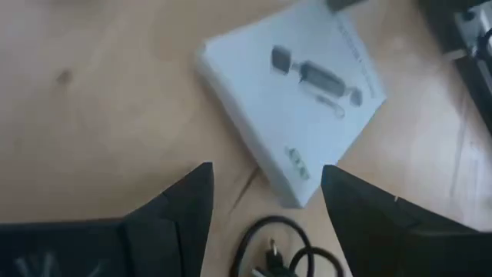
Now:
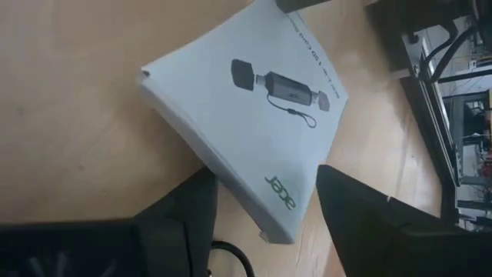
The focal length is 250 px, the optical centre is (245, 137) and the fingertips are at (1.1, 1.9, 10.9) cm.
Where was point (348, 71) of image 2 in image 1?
[393, 58]
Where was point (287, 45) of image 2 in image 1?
[330, 41]
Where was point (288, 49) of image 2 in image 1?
[331, 45]
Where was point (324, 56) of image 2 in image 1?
[365, 54]
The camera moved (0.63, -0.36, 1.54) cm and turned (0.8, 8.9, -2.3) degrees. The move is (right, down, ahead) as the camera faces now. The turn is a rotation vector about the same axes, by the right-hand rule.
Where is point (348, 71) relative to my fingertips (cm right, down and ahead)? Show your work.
Same point in image 1: (393, 58)
Lens distortion: small
With the camera's turn undone = (393, 58) rotated by (-0.8, -8.9, 2.3) degrees = (347, 72)
Parallax in x = 347 - 348 = -1 px, too small to triangulate
Depth by eye ≈ 21.9 cm
Right of the camera = (x - centre x) × depth / focal length = (348 - 245) × 21.9 / 250 = 9.0 cm
Down from the camera = (y - centre y) × depth / focal length = (71 - 137) × 21.9 / 250 = -5.8 cm
From the fingertips = (right, down, depth) - fingertips = (9.0, -5.8, 21.9) - (1.1, 1.9, 10.9) = (7.9, -7.7, 11.0) cm
Would closing now pinch that exact spot? no
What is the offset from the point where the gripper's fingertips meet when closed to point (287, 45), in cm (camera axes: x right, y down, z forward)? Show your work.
Same point in image 1: (330, 41)
Lens distortion: small
With the camera's turn undone = (330, 41) rotated by (-0.8, -8.9, 2.3) degrees = (292, 51)
Parallax in y = 51 - 45 = 6 px, too small to triangulate
Depth by eye ≈ 13.3 cm
Right of the camera = (x - centre x) × depth / focal length = (287 - 245) × 13.3 / 250 = 2.2 cm
Down from the camera = (y - centre y) × depth / focal length = (45 - 137) × 13.3 / 250 = -4.9 cm
From the fingertips = (right, down, depth) - fingertips = (2.2, -4.9, 13.3) - (1.1, 1.9, 10.9) = (1.1, -6.8, 2.4) cm
Would closing now pinch that exact spot? no
